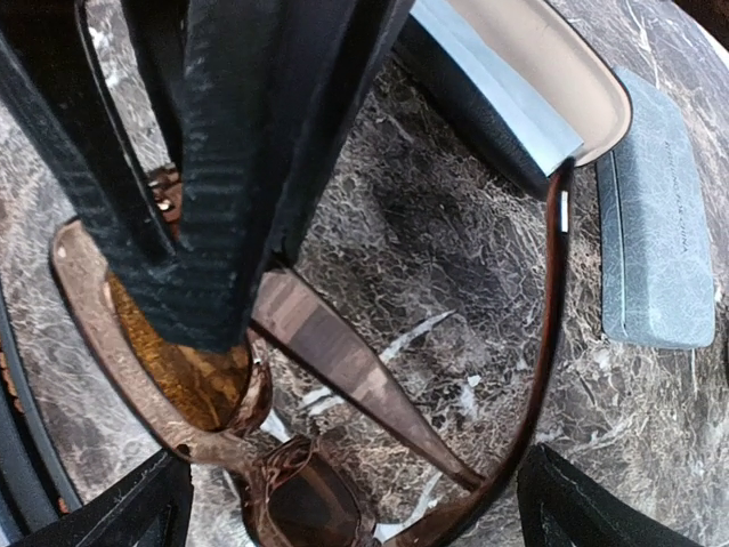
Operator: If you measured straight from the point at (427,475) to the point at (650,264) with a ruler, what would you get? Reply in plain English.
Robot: It's about 5.4 inches.
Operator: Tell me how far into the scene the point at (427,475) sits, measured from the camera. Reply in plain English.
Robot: The depth is 5.7 inches.
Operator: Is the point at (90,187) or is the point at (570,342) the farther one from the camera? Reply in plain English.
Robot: The point at (570,342) is the more distant one.
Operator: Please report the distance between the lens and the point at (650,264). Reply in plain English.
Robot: Looks like 5.8 inches.
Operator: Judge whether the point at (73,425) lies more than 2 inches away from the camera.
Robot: yes
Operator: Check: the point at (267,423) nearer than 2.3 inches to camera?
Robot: no
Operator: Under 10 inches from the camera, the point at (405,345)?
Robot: yes
